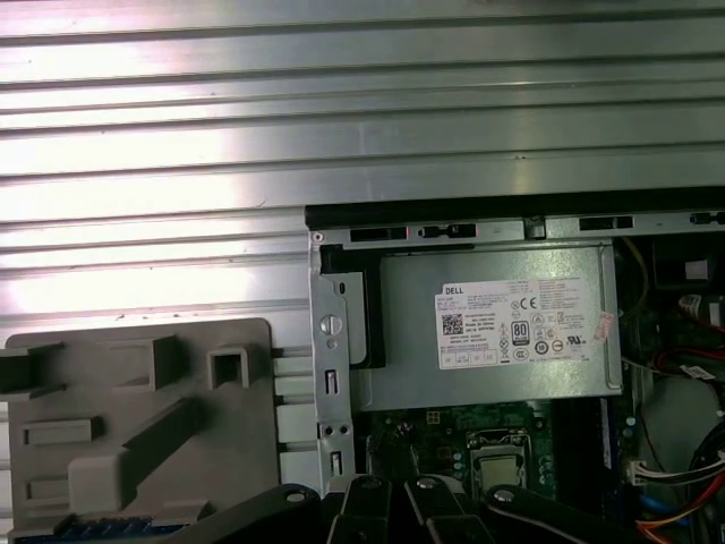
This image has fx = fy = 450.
How far from the camera would you say the grey fixture at (136, 385) is?
Answer:
33.6 cm
Check the photo: how much farther is pixel (384, 27) than pixel (615, 393)?
Answer:
16.3 cm
What's the distance from my viewpoint to pixel (43, 202)?
Answer:
37.9 cm
Along the viewing direction, how far away is pixel (625, 105)?
Answer:
39.2 cm
For this image, determine the depth of pixel (303, 290).
Answer:
38.1 cm
Does the gap between the lens and pixel (648, 400) exceed 55 cm? (yes/no)
Answer:
no
Depth estimate for pixel (107, 396), please.
Answer:
36.7 cm
